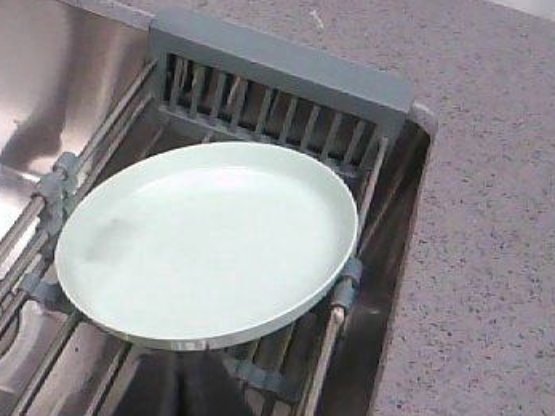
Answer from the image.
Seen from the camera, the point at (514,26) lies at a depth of 66 cm.
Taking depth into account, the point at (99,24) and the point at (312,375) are 32 cm apart.
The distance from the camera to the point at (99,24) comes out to 58 cm.
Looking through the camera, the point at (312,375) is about 40 cm away.
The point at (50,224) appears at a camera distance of 46 cm.
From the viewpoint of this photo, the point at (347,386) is 39 cm away.
